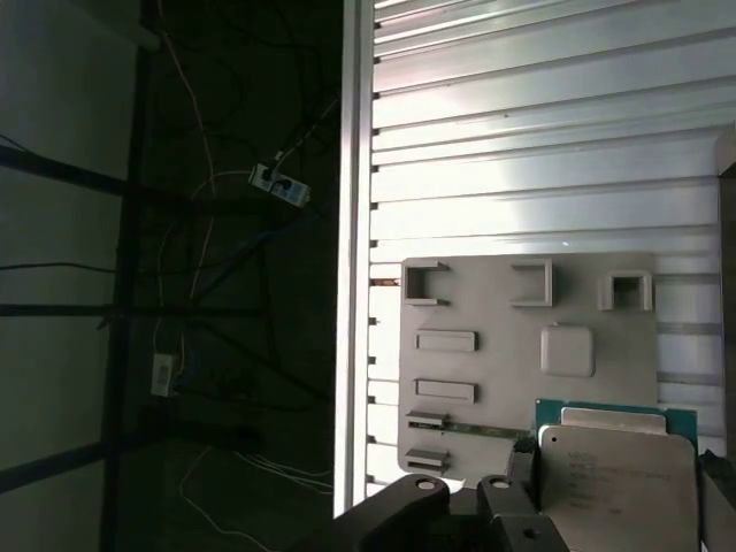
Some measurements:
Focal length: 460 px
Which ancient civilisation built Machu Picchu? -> The Inca
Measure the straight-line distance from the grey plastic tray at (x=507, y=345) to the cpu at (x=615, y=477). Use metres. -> About 0.25 m
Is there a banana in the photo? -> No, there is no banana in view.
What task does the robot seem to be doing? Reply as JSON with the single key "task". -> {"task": "placing or handling a computer chip over a grey mock circuit board"}
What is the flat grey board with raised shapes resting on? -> A ridged silver metal surface
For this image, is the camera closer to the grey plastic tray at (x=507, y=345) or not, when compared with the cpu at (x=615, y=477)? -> No
